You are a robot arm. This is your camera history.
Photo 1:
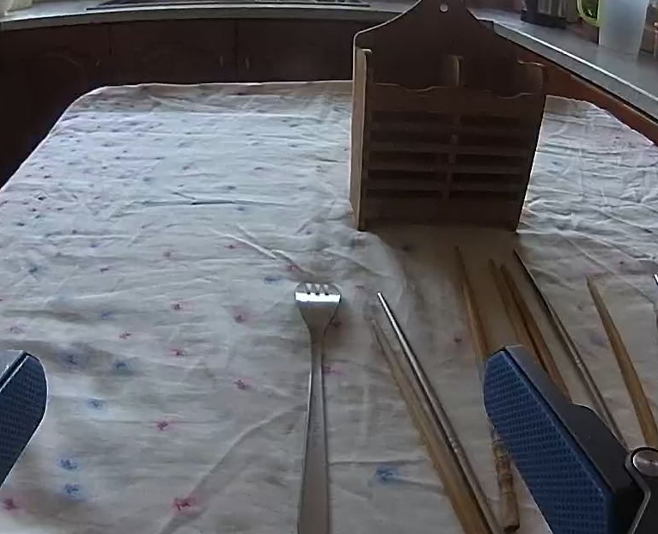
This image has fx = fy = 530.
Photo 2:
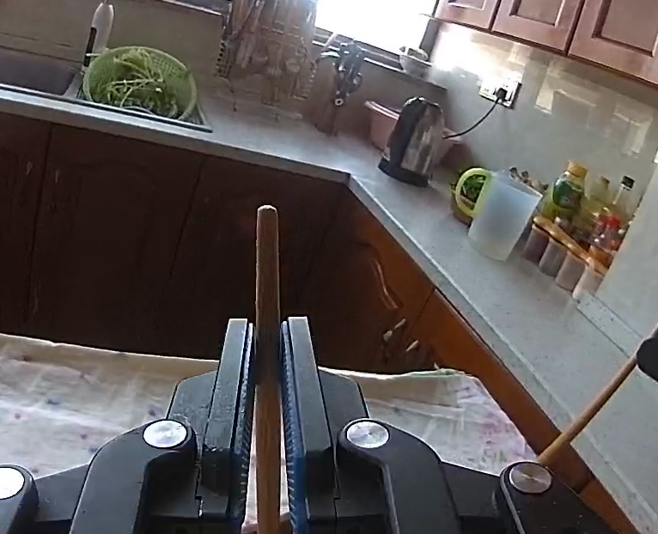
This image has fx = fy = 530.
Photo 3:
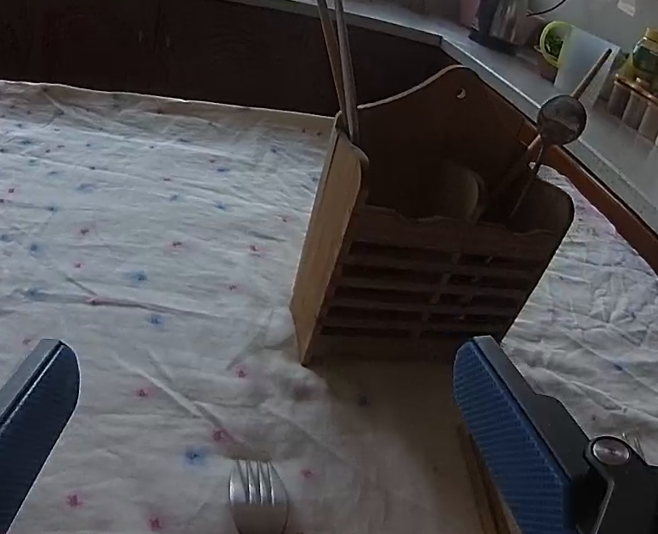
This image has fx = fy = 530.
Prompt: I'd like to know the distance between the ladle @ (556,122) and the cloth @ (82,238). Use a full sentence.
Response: The Euclidean distance from the ladle @ (556,122) to the cloth @ (82,238) measures 345mm.

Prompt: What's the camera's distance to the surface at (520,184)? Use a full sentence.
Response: Looking through the camera, the surface at (520,184) is about 344mm away.

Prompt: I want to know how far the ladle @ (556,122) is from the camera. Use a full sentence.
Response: From the lens, the ladle @ (556,122) is about 320mm away.

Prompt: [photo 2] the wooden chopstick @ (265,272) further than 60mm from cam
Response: yep

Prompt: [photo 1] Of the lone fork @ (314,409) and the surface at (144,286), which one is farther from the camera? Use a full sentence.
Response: Given the surface at (144,286) and the lone fork @ (314,409), the farther one from the lens is the surface at (144,286).

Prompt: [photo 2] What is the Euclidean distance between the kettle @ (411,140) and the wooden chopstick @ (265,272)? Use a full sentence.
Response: Going straight from the kettle @ (411,140) to the wooden chopstick @ (265,272) covers 1320mm.

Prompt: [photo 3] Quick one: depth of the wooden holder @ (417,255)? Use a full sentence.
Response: Looking through the camera, the wooden holder @ (417,255) is about 297mm away.

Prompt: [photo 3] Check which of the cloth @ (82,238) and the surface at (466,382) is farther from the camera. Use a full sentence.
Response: When the cloth @ (82,238) and the surface at (466,382) are compared by camera distance, the farther is the cloth @ (82,238).

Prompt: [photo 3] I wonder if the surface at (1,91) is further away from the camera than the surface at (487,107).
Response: yep

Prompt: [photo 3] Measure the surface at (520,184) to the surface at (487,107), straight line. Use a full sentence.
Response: From the surface at (520,184) to the surface at (487,107) it is 58mm.

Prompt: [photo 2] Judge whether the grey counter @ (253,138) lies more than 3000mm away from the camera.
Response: nope

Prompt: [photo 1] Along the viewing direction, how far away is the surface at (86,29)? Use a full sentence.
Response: Measured from the camera, the surface at (86,29) is 1238mm away.

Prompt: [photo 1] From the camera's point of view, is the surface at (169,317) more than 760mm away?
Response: nope

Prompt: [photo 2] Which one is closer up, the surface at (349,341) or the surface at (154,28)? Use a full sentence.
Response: Of the surface at (349,341) and the surface at (154,28), the camera is closer to the surface at (349,341).

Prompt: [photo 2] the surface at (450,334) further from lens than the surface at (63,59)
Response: nope

